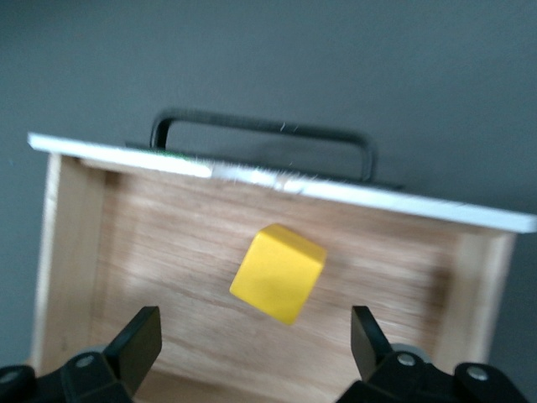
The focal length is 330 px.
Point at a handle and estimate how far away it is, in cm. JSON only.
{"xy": [170, 117], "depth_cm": 23.9}
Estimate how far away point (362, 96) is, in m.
0.339
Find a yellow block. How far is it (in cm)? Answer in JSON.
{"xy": [280, 269], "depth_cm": 22.0}
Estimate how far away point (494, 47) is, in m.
0.308
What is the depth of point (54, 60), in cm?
40.3
